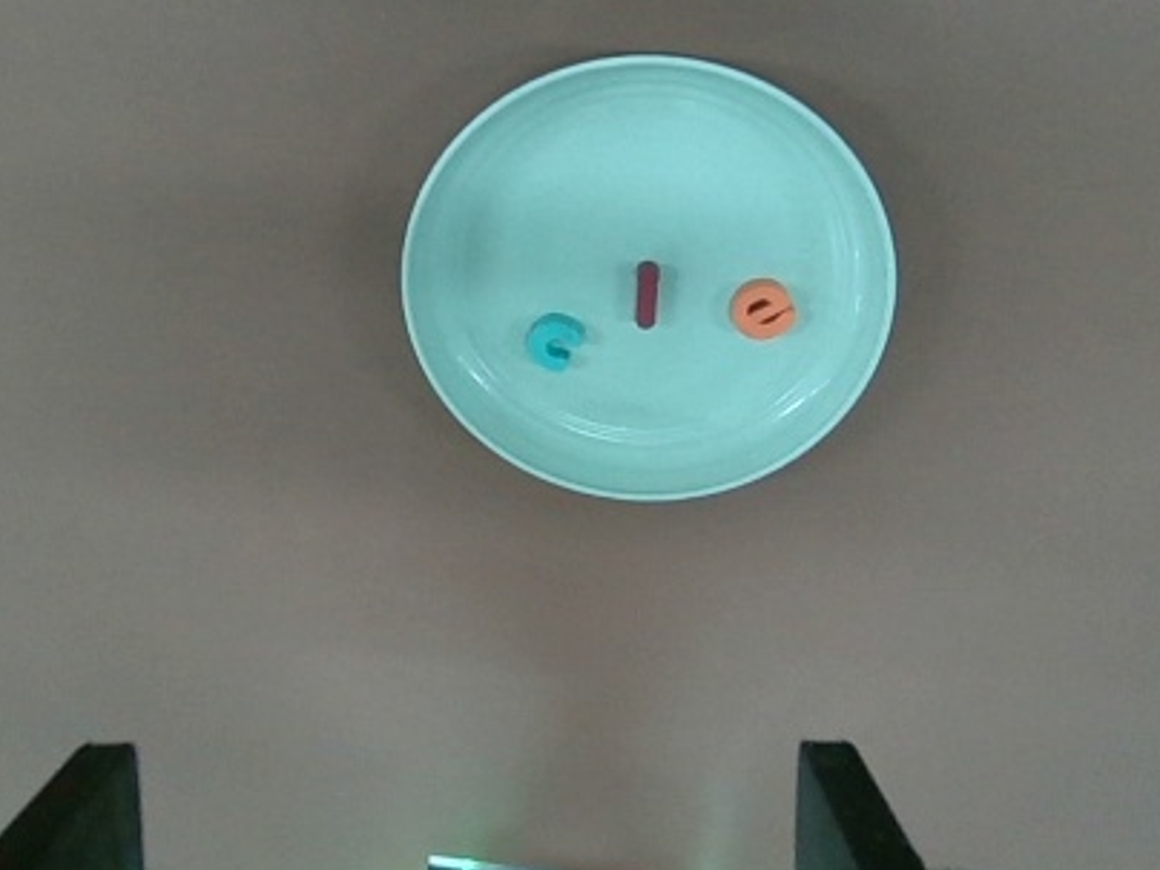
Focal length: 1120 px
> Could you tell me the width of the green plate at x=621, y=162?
around 7.7 in
